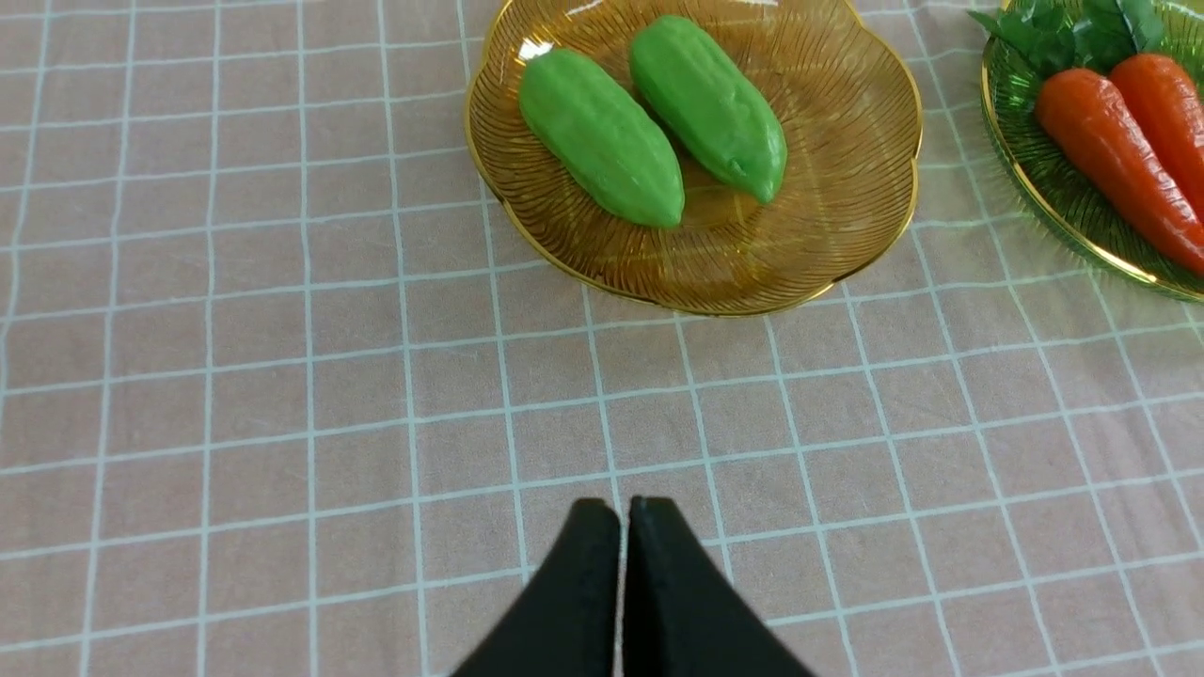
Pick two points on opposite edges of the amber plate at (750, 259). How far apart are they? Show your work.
Actual span ≈ 23.8 cm
Edges: (474, 157), (916, 157)
Apparent span = 916 − 474 = 442 px
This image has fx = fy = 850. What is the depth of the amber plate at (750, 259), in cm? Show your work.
Depth = focal length × actual span ÷ apparent span = 850 × 23.8 ÷ 442 = 45.8 cm
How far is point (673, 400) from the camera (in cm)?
43.0
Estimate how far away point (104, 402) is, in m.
0.408
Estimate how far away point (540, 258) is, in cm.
45.3
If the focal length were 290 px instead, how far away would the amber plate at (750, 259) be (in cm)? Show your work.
Depth = focal length × actual span ÷ apparent span = 290 × 23.8 ÷ 442 = 15.6 cm
